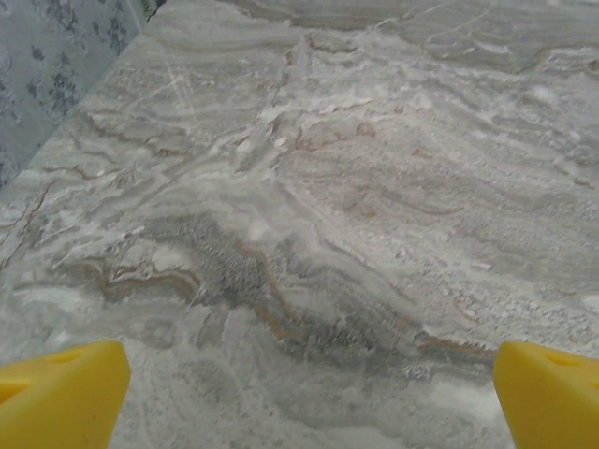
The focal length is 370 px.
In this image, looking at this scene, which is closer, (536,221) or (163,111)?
(536,221)

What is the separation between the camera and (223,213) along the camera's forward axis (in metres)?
0.225

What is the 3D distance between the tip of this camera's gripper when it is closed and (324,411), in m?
0.080

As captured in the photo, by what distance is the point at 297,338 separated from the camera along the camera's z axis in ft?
0.581

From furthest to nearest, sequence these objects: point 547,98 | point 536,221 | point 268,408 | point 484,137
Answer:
point 547,98
point 484,137
point 536,221
point 268,408

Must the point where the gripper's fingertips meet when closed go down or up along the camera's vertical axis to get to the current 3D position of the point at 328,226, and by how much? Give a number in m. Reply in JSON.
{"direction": "up", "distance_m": 0.034}

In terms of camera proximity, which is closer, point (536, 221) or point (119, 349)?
point (119, 349)

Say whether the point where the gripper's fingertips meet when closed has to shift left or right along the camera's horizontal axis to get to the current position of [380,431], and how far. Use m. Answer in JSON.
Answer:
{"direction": "right", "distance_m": 0.031}

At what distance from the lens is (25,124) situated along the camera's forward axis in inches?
12.95

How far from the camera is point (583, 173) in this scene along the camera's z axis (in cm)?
22.7

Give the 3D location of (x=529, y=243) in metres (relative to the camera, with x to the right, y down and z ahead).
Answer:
(0.124, 0.010, 0.200)

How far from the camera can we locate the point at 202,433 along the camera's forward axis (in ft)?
0.510

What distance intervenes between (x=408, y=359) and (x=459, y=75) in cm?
23.5

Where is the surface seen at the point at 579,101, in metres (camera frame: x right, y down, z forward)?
(0.203, -0.091, 0.267)

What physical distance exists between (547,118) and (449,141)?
7.6cm

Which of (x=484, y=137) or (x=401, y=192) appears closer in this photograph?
(x=401, y=192)

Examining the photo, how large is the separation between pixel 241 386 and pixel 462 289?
0.118 m

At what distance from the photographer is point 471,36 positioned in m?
0.329

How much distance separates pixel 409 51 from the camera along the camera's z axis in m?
0.318

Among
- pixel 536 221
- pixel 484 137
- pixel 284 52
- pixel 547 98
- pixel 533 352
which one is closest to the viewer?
pixel 533 352

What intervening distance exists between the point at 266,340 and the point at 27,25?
354mm

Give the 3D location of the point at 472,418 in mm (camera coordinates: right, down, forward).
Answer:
(71, 81, 153)

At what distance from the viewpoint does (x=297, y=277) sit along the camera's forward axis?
0.645ft

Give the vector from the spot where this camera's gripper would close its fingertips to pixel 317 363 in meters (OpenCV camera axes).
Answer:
(0.005, 0.029, 0.077)

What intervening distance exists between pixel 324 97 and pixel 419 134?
0.264ft

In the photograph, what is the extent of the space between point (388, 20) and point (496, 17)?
10.1cm

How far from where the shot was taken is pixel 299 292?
191mm
